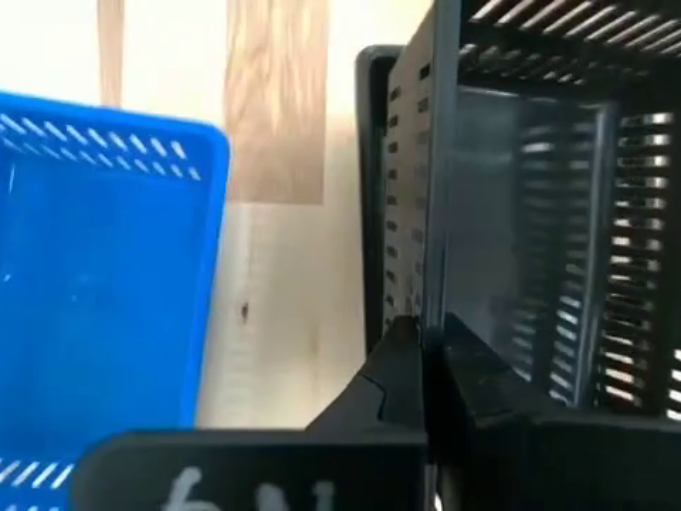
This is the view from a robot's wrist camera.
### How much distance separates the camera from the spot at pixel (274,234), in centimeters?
It's roughly 20.4 cm from the lens.

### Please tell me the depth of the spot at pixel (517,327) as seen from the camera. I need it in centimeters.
Estimated at 19.1 cm.

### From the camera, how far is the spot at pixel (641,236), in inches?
7.1 in from the camera.

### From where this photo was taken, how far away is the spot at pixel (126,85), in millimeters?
Its depth is about 200 mm.

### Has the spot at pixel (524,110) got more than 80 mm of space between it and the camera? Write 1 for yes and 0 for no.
1

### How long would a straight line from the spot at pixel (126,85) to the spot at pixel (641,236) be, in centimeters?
I'd say 22.4 cm.

